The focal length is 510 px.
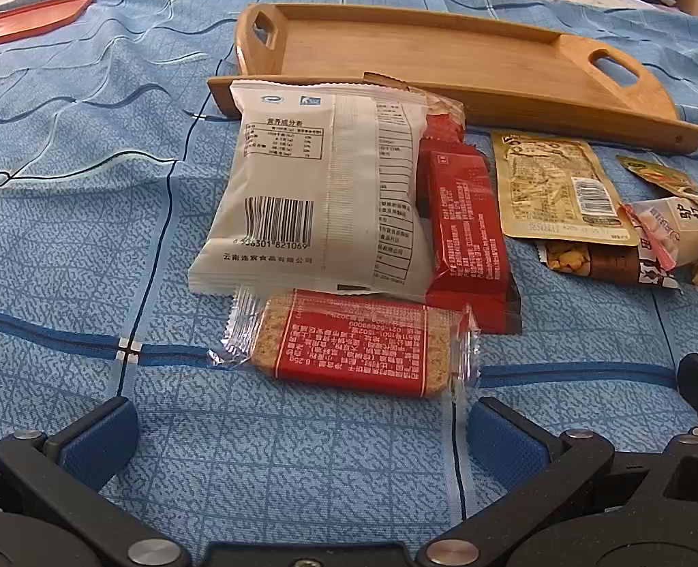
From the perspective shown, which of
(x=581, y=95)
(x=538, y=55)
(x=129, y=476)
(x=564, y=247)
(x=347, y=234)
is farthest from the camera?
(x=538, y=55)

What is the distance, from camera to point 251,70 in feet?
1.012

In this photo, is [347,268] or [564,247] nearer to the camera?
[347,268]

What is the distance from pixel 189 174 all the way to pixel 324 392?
0.387 feet

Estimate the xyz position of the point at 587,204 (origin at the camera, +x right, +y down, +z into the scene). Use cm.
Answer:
(11.7, -3.8, 22.9)

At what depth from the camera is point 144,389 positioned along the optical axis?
0.148m

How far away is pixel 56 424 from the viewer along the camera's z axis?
0.134 m

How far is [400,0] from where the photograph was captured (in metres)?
0.593

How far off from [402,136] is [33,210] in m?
0.175

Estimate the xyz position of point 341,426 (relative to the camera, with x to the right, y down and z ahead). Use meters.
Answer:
(-0.002, 0.042, 0.146)

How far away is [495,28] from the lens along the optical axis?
49.4 centimetres

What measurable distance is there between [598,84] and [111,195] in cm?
43.1

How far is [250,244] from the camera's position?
0.177m

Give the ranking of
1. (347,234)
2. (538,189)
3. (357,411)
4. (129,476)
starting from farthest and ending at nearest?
(538,189)
(347,234)
(357,411)
(129,476)

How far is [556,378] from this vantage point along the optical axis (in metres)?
0.167

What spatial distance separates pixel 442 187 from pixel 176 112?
17.6 centimetres

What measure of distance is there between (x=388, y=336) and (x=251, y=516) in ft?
0.237

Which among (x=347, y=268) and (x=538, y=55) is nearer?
(x=347, y=268)

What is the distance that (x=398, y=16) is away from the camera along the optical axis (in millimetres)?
484

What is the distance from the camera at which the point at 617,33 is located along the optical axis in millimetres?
674

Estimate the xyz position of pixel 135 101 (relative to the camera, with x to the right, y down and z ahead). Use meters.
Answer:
(-0.136, -0.119, 0.295)

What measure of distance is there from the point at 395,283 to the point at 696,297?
150mm
